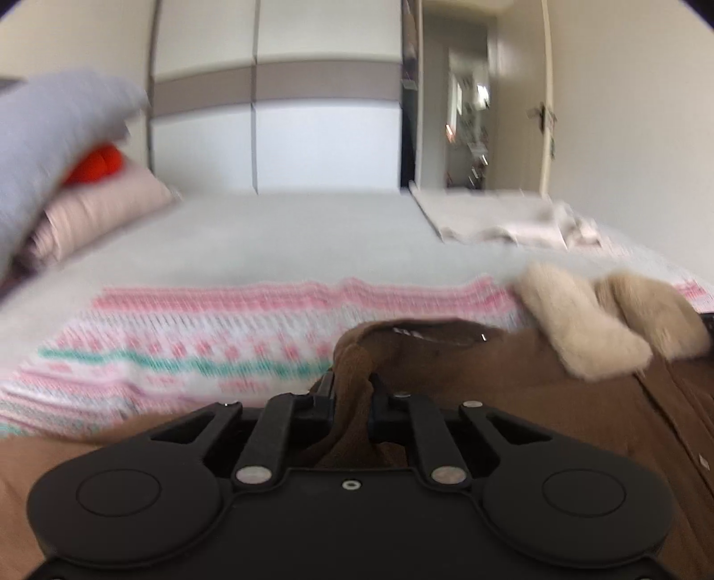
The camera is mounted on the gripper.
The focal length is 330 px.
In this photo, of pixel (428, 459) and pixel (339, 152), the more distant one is pixel (339, 152).
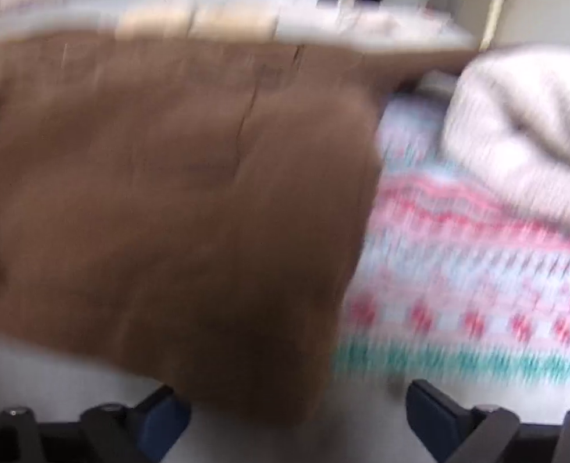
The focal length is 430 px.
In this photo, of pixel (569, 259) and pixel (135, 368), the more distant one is pixel (569, 259).
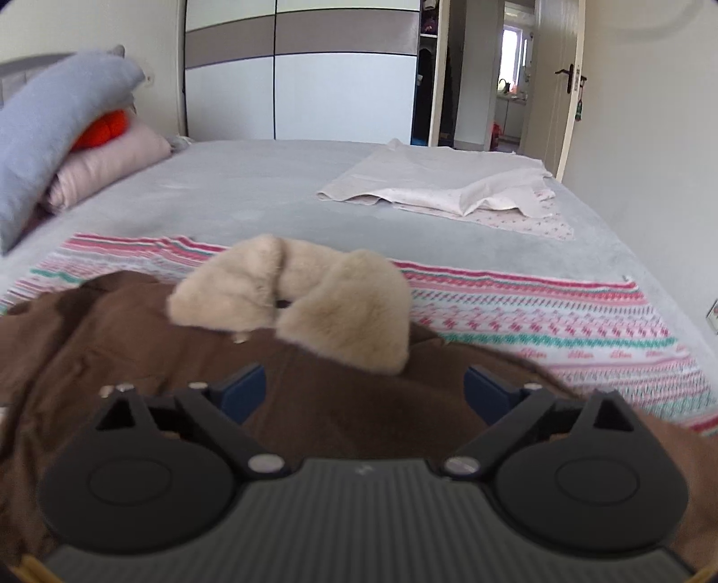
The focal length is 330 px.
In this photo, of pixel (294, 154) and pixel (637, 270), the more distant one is pixel (294, 154).
